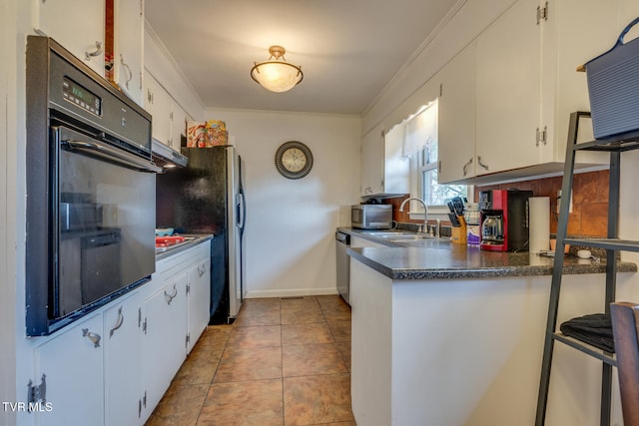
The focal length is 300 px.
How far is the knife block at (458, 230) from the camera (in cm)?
197.9
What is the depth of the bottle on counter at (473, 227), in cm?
180.7
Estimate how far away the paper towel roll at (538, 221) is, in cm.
147.1
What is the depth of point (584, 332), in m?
0.99
